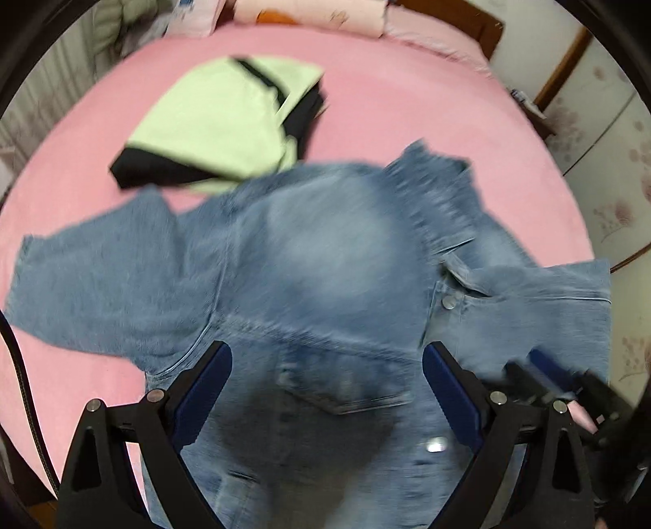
Operator: Of the two, the spot at (266, 120) and the spot at (472, 364), which one is farther back?
Robot: the spot at (266, 120)
Operator: For the spot at (344, 415) and the pink bed @ (407, 101), whose distance to the camera is larger?
Robot: the pink bed @ (407, 101)
Operator: farther from camera: the spot at (141, 208) than the spot at (536, 280)?
Robot: no
Operator: Give the depth of the denim jacket @ (326, 260) relative to the camera.
Robot: about 267 millimetres
Operator: Depth of the spot at (263, 136) from the viewer?
Robot: about 285 millimetres
Operator: Give me the range from the camera to the spot at (344, 209).
Robot: about 289 millimetres
